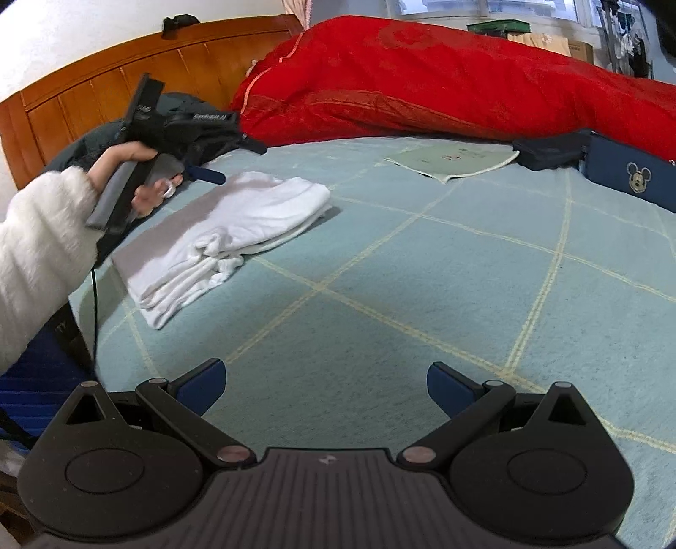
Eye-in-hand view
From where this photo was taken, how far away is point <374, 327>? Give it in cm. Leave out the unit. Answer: 21.7
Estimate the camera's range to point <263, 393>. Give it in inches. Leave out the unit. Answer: 7.5
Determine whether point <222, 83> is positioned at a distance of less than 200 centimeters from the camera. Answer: yes
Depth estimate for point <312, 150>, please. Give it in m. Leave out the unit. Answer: 0.641
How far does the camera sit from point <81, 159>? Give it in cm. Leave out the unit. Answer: 51.5
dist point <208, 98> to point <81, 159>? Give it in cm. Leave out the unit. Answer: 67.5
